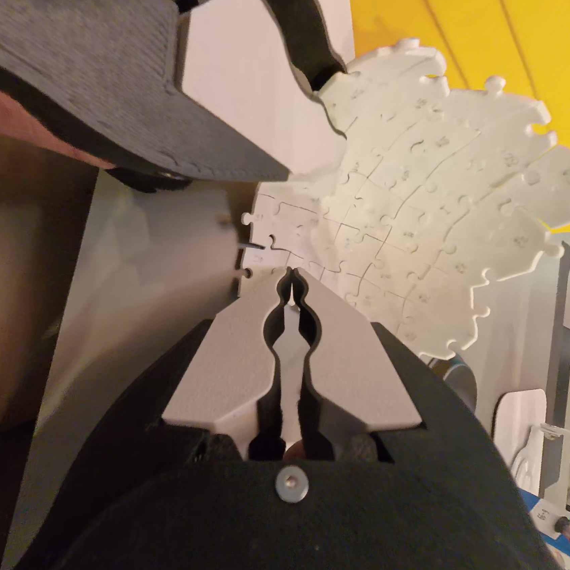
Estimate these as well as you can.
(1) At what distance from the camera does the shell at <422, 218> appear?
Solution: 13.7 cm
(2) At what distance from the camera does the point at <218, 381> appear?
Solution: 7.2 cm
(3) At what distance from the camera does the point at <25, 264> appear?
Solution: 11.2 cm
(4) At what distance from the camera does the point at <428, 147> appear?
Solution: 11.6 cm
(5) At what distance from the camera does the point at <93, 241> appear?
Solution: 10.9 cm
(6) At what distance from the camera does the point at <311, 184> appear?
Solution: 13.8 cm
